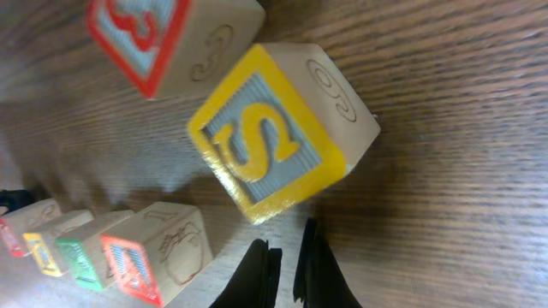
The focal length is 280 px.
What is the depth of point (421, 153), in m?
0.074
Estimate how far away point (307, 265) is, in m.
0.077
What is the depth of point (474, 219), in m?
0.072
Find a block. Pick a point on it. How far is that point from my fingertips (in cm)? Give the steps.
Where the fingertips would meet: at (270, 255), depth ≈ 9.5 cm
Block: at (284, 129), depth ≈ 5.6 cm
Forward = object depth - fingertip depth = 5.6 - 9.5 = -3.9 cm
Right of the fingertips ≈ 0.3 cm
Down from the fingertips ≈ -4.0 cm
Total distance = √(forward² + right² + down²) = √((-3.9)² + 0.3² + (-4.0)²) = 5.6 cm
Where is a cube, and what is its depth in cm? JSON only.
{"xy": [157, 249], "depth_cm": 10.9}
